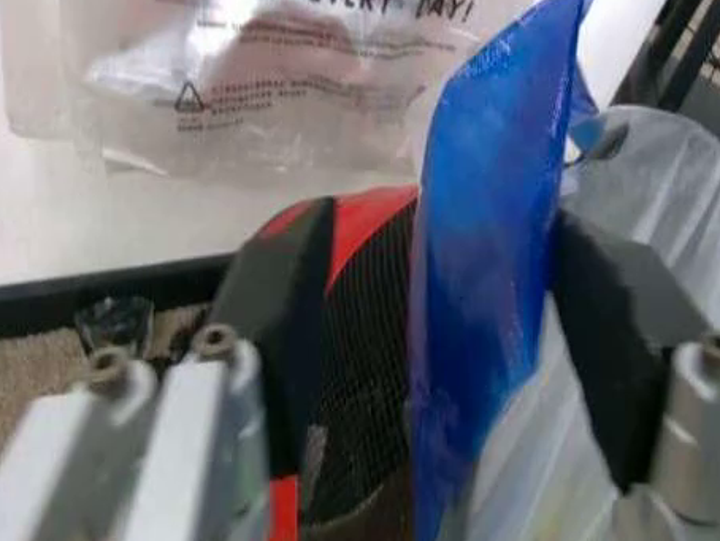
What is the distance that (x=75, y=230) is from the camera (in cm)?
45.2

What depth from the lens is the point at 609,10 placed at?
567 mm

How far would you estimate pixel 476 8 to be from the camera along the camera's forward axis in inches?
15.09

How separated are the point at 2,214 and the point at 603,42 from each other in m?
0.63

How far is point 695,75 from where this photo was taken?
0.97 m

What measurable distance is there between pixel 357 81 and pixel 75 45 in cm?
18.5

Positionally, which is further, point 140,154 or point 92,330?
point 92,330

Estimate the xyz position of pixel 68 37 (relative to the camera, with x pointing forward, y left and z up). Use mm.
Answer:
(307, 172, 104)

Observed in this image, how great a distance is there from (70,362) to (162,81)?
0.26 meters

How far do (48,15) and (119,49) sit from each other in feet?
0.13

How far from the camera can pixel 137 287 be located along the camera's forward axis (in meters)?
0.51

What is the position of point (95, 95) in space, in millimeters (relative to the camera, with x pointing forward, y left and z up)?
(332, 168, 84)

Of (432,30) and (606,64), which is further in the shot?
(606,64)

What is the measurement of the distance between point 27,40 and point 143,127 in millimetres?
74

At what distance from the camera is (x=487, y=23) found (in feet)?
1.29

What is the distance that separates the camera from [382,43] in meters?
0.38

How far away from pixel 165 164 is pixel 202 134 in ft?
0.10

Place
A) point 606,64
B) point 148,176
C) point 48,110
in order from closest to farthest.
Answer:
point 48,110 → point 148,176 → point 606,64

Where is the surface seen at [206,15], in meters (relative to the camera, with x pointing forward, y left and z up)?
(0.333, 0.099, 0.126)

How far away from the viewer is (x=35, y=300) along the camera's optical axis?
46.9 centimetres

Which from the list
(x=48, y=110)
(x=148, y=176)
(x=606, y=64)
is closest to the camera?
(x=48, y=110)

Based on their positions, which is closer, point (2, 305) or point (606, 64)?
point (2, 305)

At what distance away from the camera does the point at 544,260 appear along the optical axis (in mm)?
122
